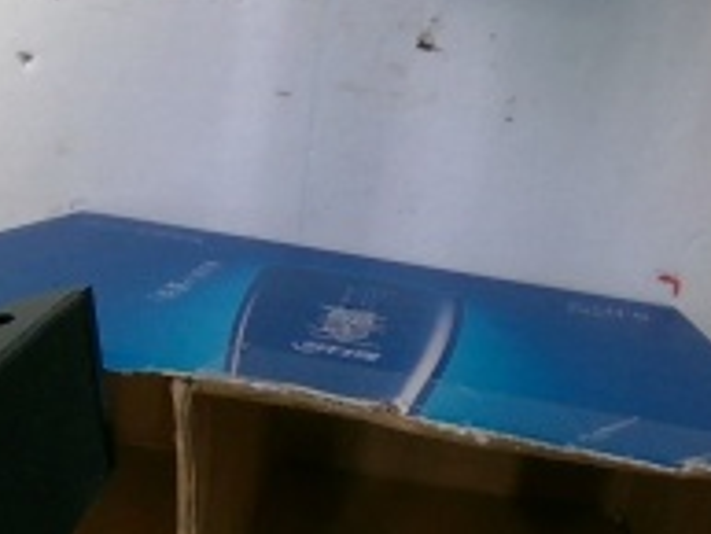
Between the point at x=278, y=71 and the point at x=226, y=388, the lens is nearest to the point at x=226, y=388.
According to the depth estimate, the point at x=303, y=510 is 30.8 cm from the camera.
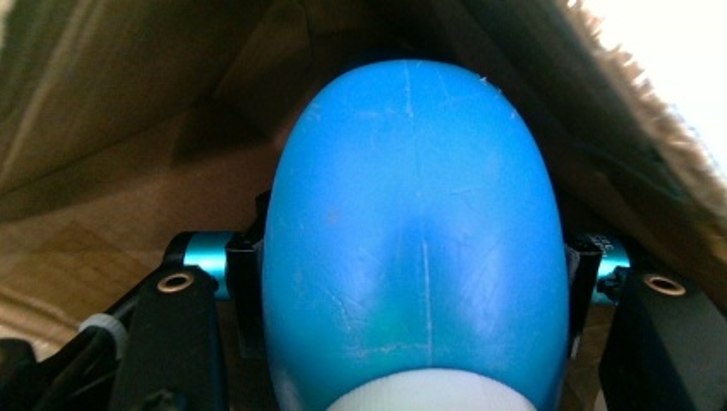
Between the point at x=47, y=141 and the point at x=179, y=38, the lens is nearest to the point at x=47, y=141.
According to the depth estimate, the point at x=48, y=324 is 6.3 cm from the camera.
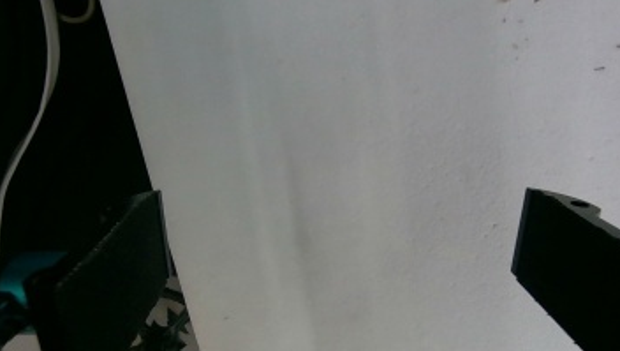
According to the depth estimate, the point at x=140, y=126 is 19.0 cm from the camera.
